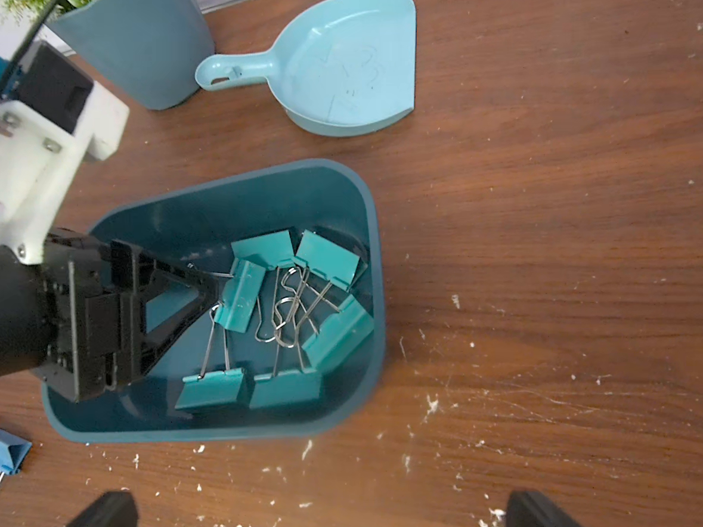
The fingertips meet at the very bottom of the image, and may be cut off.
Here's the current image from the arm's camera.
Along the approach direction, how far must the gripper still advance to reach the light blue dustpan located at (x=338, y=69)?
A) 363 millimetres
B) 657 millimetres
C) 200 millimetres
-> A)
In the tool frame, where vertically is the tapered blue-grey pot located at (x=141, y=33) compared with the gripper's line of pointing?
A) down: 117 millimetres
B) up: 117 millimetres
-> B)
Is the gripper lined up with the box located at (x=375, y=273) to within 28 millimetres?
A) No
B) Yes
-> A)
How far is the box beyond where the jaws currently end, along the gripper axis?
A) 274 millimetres
B) 78 millimetres
C) 147 millimetres
D) 42 millimetres
-> C)
Within 50 millimetres, is the end effector aimed at the light blue dustpan?
A) No
B) Yes
-> A)
distance left right from fingers to the tapered blue-grey pot?
A) left: 144 millimetres
B) right: 144 millimetres
-> A)
